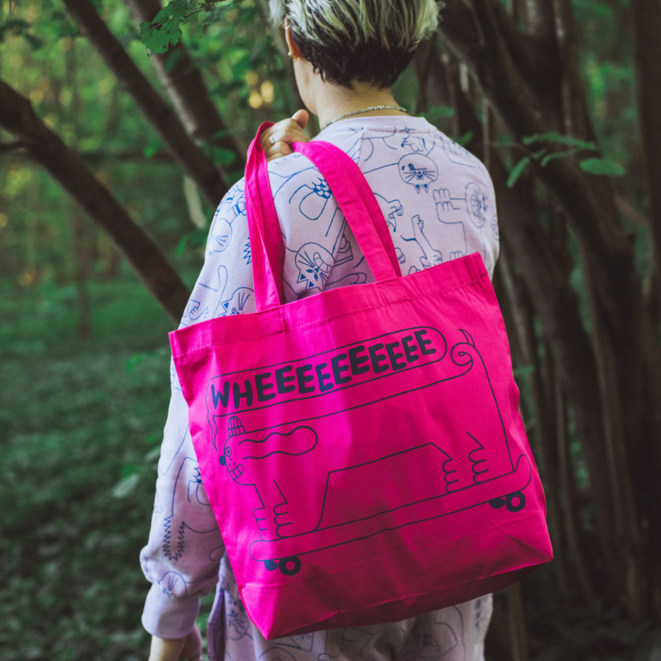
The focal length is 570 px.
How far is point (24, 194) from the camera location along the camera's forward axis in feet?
49.1

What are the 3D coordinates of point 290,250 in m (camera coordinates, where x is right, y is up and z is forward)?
(-0.06, 0.12, 0.87)

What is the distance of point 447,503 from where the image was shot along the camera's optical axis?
32.9 inches

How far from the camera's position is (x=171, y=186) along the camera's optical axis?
55.5 ft

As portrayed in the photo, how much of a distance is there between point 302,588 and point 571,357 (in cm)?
149

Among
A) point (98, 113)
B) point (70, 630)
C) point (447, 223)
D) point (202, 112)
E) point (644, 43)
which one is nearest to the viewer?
point (447, 223)

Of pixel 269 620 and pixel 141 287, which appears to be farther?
pixel 141 287

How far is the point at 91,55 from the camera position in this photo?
968 centimetres

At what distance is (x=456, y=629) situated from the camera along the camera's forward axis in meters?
1.10

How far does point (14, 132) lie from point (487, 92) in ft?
3.85

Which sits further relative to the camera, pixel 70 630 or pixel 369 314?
pixel 70 630

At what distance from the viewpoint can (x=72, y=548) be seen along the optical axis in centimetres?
362

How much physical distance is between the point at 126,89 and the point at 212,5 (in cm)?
87

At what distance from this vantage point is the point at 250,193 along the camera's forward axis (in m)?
0.88

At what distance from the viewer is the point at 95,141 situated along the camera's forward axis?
946cm

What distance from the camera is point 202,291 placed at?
92cm

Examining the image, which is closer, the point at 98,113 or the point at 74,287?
the point at 98,113

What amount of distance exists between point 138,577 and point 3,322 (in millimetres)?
10847

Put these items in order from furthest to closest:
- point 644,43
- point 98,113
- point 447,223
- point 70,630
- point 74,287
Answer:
point 74,287 > point 98,113 > point 70,630 > point 644,43 > point 447,223

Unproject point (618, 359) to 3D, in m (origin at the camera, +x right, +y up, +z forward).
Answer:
(1.03, -0.10, 2.04)

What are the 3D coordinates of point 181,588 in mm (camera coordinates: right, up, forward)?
(-260, -451, 995)

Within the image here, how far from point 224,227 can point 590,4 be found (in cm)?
305

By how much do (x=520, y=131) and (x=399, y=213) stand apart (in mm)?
730
